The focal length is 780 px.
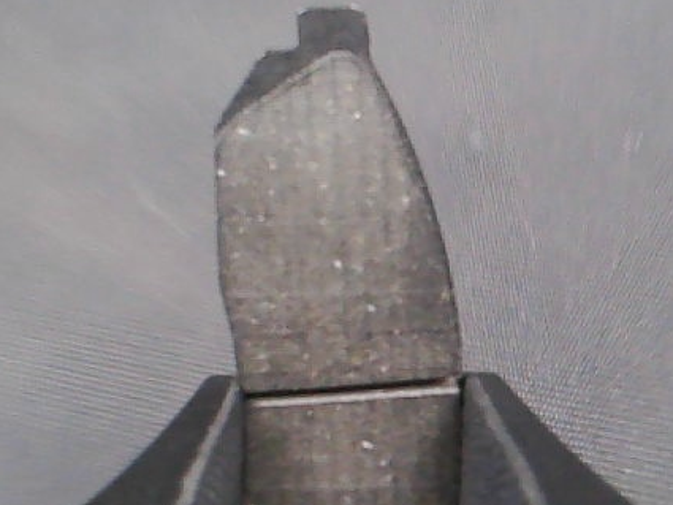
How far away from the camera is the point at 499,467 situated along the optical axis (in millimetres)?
93

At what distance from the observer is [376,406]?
11.7 cm

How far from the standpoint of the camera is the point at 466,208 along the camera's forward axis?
0.288 m

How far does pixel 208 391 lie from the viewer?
115 mm

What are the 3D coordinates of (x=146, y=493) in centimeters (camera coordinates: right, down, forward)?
(-2.0, 2.6, 8.5)

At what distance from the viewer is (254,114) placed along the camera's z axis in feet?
0.366

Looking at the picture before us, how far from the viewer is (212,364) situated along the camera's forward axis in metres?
0.295

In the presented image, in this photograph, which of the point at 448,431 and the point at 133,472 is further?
the point at 448,431

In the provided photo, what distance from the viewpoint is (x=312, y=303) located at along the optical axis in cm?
11.8

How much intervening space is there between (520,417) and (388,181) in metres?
0.038

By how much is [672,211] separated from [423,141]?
0.093 metres

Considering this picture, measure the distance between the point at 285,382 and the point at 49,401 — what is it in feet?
0.725

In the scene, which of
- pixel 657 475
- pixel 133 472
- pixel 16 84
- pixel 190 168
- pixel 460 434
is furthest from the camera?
pixel 16 84

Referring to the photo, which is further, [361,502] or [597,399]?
[597,399]

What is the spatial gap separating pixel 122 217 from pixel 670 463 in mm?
225

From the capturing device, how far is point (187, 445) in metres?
0.095

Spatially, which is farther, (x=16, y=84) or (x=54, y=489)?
(x=16, y=84)

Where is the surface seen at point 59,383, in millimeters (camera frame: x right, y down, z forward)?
(-108, 51, 310)

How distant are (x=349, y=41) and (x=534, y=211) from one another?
0.599ft

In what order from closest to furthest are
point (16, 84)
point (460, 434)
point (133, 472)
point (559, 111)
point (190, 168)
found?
1. point (133, 472)
2. point (460, 434)
3. point (559, 111)
4. point (190, 168)
5. point (16, 84)

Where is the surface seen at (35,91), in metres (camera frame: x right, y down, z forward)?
(-0.138, -0.074, 0.362)

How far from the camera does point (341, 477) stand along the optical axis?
0.386 ft
